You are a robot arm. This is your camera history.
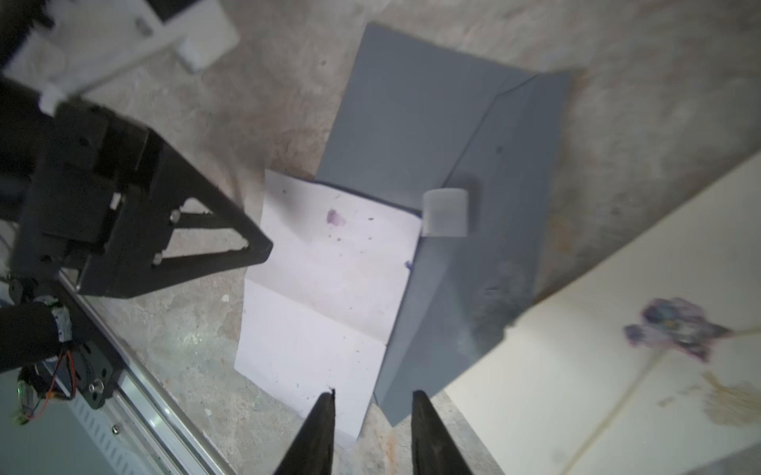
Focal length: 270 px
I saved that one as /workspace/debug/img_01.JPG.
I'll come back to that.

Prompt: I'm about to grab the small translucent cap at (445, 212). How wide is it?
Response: Just about 2.8 cm.

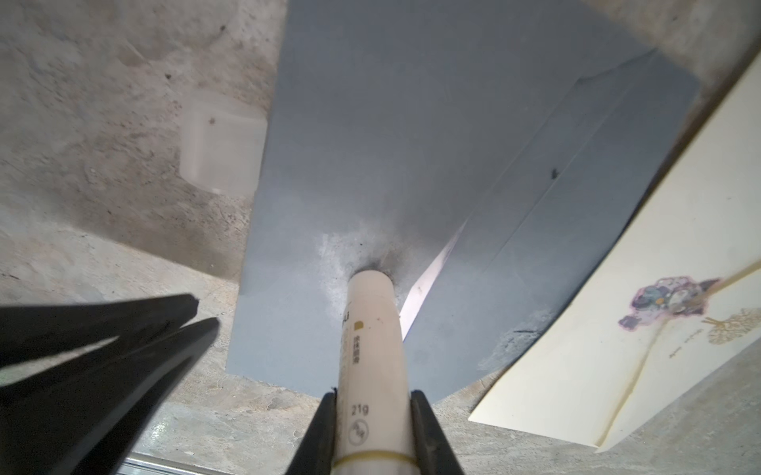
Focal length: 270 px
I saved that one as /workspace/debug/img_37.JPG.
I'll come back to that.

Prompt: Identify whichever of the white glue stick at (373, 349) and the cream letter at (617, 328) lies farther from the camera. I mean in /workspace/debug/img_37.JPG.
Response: Looks like the cream letter.

